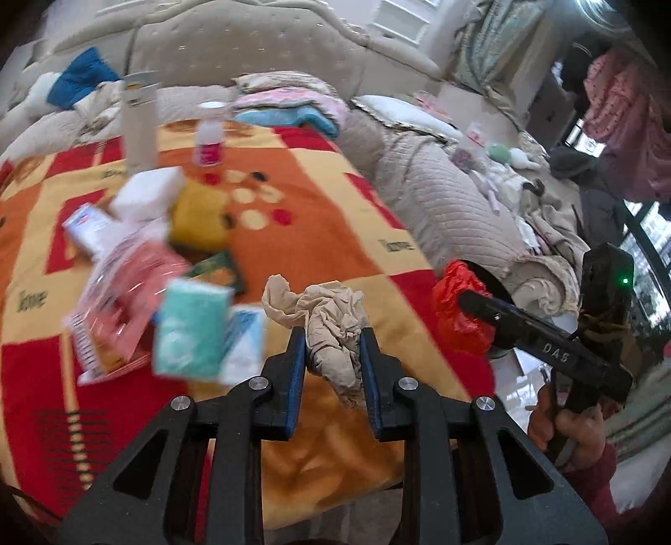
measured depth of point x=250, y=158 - 16.3 inches
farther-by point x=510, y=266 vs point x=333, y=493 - 22.6 inches
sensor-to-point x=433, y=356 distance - 10.5 inches
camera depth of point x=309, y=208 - 14.2 inches
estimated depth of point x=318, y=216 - 14.0 inches
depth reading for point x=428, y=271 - 14.5 inches
